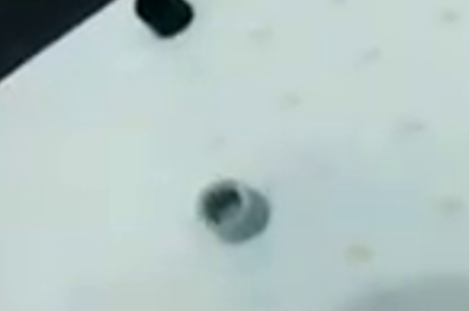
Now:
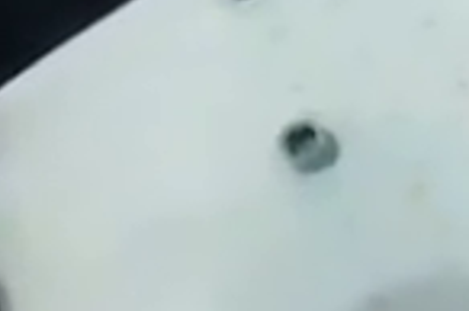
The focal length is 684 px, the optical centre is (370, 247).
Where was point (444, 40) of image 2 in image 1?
[390, 77]
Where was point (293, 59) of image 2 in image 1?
[220, 105]
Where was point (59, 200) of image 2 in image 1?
out of view
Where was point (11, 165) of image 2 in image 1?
out of view
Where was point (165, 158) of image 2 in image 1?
[83, 221]
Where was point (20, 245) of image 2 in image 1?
out of view
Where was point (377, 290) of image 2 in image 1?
out of view
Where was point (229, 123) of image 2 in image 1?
[148, 181]
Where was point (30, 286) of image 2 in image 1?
out of view
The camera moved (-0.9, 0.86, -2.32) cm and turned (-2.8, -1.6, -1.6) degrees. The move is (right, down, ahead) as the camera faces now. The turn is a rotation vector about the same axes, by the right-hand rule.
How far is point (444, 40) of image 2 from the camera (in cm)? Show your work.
Same point in image 1: (390, 77)
Lens distortion: too large to triangulate
Depth ≈ 16.4 cm
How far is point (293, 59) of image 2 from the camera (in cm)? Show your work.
Same point in image 1: (220, 105)
Lens distortion: too large to triangulate
Depth ≈ 17.6 cm
